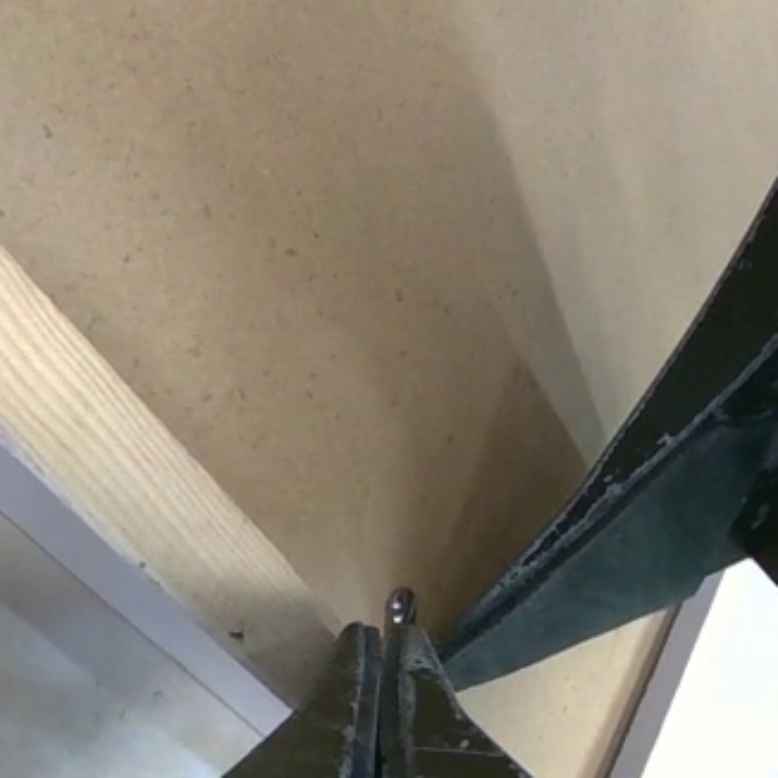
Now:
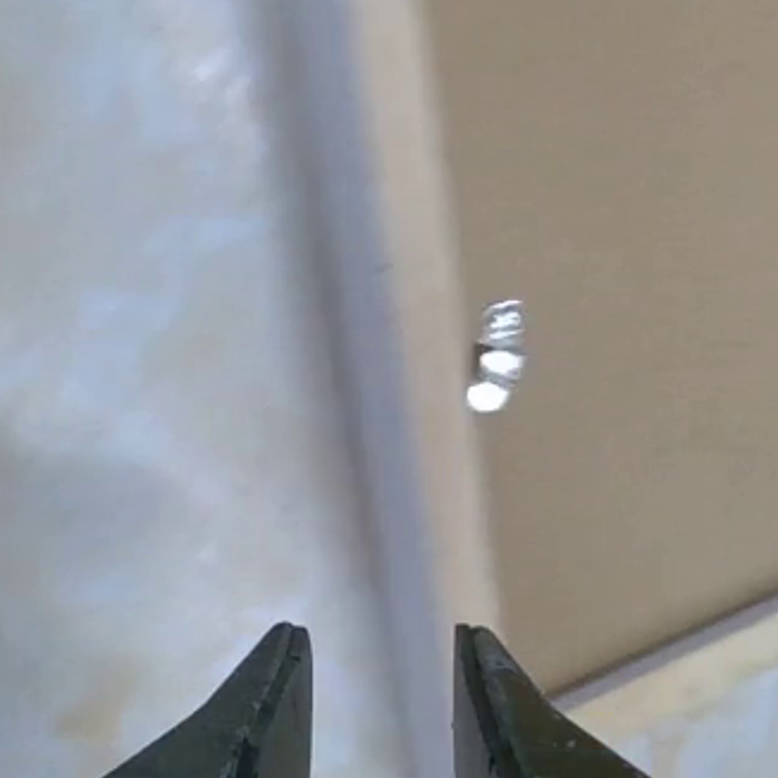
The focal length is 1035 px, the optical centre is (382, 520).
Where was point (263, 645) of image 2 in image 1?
on the gripper
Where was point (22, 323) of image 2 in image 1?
out of view
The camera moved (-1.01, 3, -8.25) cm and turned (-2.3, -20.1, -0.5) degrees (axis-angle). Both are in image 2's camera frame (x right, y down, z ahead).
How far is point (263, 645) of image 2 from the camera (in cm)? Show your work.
Match in image 1: it moves with the camera, so can't triangulate
Depth ~ 13.6 cm
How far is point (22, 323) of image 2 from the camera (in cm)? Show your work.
Match in image 1: out of view, so can't triangulate
Depth ~ 17.8 cm
